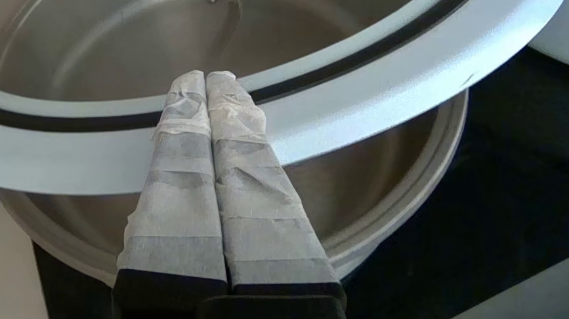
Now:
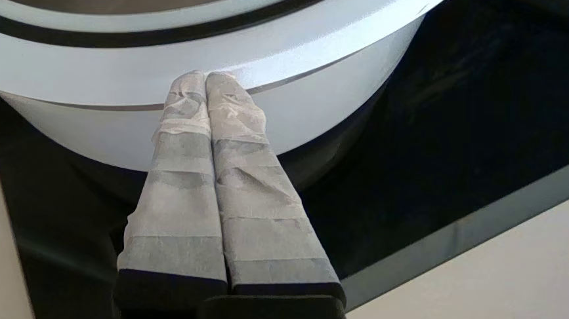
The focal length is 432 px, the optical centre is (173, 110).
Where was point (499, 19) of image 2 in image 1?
[486, 171]
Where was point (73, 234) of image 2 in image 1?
out of view
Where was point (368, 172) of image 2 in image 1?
[377, 314]
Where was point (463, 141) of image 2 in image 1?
[460, 288]
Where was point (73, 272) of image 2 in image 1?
out of view
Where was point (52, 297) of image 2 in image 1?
out of view
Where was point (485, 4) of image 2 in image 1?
[473, 156]
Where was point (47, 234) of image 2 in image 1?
out of view
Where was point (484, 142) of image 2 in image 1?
[480, 290]
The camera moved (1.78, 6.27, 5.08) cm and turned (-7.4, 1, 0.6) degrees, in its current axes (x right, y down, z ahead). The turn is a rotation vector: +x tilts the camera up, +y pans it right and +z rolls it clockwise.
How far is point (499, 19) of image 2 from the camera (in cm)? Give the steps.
In image 1: (486, 171)
Lens distortion: small
Corrected for the turn = (486, 171) rotated by (7.4, -1, -0.6) degrees = (472, 111)
Parallax in y = 111 − 19 = 92 px
Pixels from centre = 111 − 110 = 1 px
Depth = (focal length × move down − pixels from centre × move ahead) / parallax = (432 × 6.27 − 1 × 5.08) / 92 = (2708.64 − 5.08) / 92 = 2703.56 / 92 = 29.4 cm
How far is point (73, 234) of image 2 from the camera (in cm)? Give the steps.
In image 1: out of view, so can't triangulate
Depth ≈ 27.4 cm
